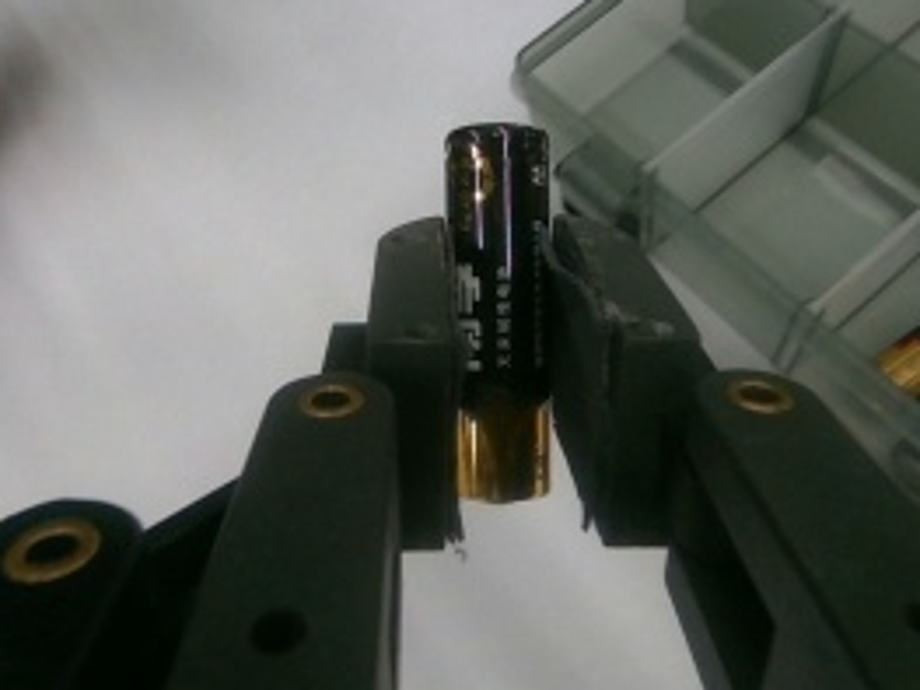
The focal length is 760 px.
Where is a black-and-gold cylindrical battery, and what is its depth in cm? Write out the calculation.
Pixel: (498, 208)
Edges: (496, 124), (496, 499)
Size in the image = 499 - 124 = 375 px
Real size ≈ 4.8 cm
Depth = focal length × real size / size in the image = 760 × 4.8 / 375 = 9.7 cm
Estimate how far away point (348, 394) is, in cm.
7.3
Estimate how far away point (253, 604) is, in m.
0.05
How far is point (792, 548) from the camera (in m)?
0.05
